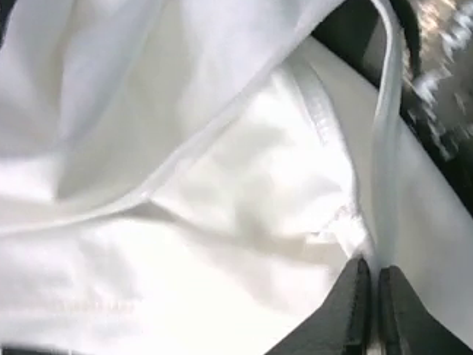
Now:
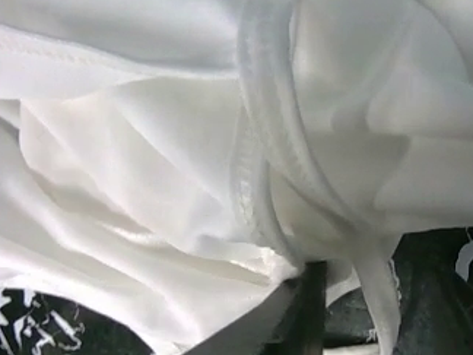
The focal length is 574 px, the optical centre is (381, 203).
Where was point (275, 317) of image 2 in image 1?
on the gripper
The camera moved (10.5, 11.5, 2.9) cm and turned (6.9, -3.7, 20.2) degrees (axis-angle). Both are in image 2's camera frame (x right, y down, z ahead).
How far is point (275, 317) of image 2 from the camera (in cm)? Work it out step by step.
Same point in image 1: it moves with the camera, so can't triangulate
Depth by eye ≈ 10.4 cm
